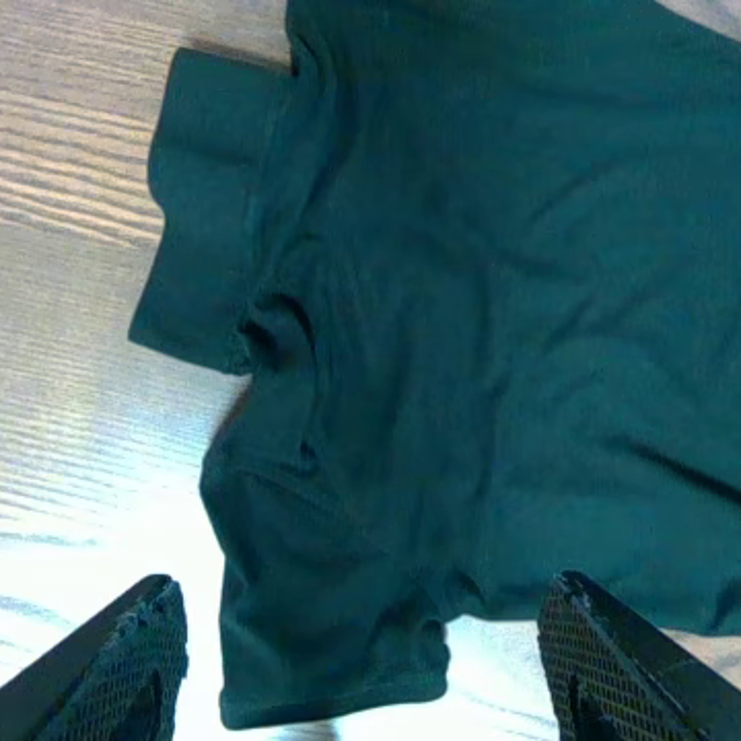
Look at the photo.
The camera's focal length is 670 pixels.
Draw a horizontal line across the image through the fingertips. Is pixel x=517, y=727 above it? No.
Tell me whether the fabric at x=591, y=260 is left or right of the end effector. Right.
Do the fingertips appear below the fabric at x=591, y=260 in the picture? Yes.
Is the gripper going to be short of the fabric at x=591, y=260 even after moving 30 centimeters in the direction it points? Yes.
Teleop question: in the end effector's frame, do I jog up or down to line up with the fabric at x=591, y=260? Down.
